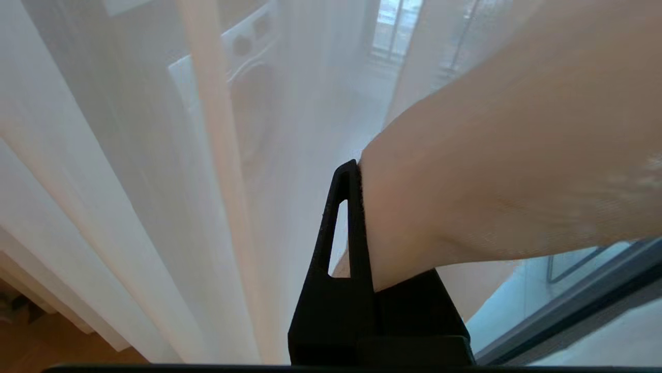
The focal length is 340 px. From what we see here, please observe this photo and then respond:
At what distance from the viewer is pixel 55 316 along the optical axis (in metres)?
1.16

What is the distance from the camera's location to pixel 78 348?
1.12 meters
